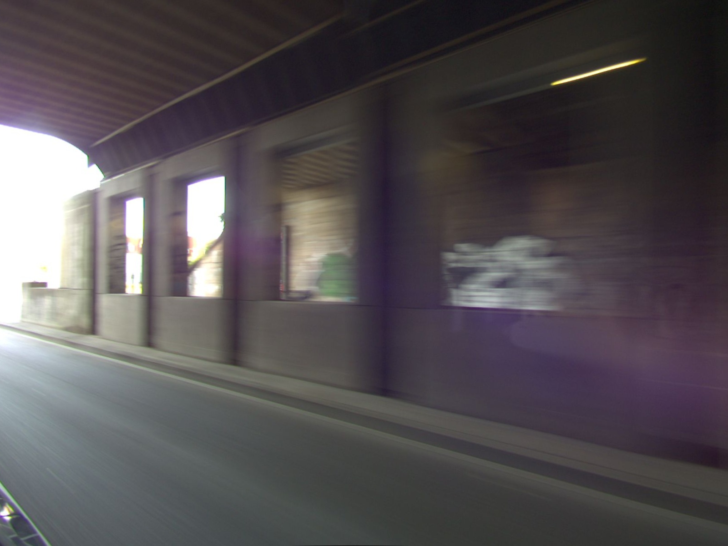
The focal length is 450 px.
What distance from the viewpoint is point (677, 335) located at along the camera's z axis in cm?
364

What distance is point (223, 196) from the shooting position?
7691 millimetres

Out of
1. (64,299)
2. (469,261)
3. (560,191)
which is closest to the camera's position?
(469,261)

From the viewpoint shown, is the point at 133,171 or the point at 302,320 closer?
the point at 302,320

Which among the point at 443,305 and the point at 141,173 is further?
the point at 141,173

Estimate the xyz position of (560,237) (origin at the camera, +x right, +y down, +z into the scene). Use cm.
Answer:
(439, -77, 1025)

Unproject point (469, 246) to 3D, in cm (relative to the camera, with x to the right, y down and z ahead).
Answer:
(123, -30, 533)

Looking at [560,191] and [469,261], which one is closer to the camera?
[469,261]

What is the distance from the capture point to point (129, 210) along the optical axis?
445 inches

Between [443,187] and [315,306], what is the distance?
243 centimetres

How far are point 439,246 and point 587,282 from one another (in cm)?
631

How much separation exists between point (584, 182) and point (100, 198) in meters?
11.6

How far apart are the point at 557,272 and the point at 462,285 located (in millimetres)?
6023

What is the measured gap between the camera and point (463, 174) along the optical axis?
17.2 ft

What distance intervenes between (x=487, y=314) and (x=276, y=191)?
155 inches

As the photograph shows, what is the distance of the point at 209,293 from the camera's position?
858cm

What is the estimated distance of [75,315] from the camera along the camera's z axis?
12277 millimetres

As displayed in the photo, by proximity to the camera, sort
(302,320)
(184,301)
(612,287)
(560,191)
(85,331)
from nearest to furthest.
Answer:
(302,320)
(184,301)
(612,287)
(560,191)
(85,331)

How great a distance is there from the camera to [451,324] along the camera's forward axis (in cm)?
490

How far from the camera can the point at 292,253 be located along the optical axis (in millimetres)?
7291

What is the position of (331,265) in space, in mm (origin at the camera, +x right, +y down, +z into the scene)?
(-802, -198, 11355)

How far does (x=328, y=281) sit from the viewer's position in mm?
11085

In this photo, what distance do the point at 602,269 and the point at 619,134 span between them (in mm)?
6616
